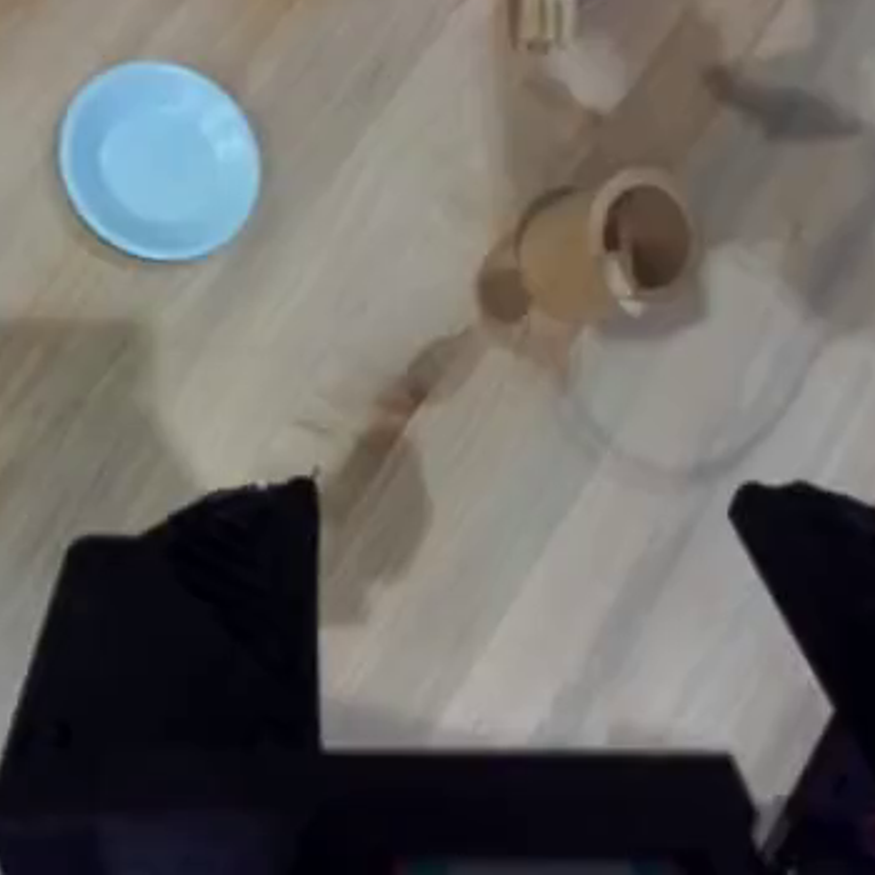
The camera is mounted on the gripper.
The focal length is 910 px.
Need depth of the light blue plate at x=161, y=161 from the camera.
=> Approximately 0.370 metres.
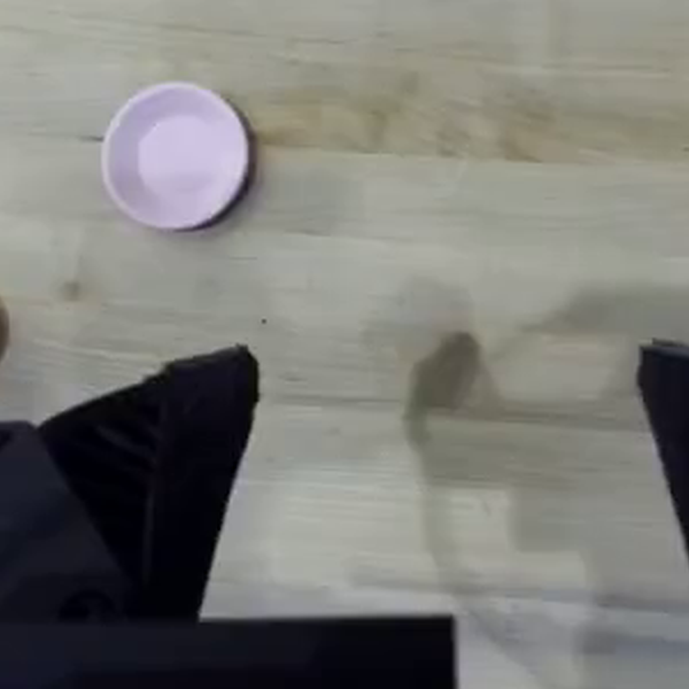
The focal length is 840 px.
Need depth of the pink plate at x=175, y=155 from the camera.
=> Approximately 0.454 metres.
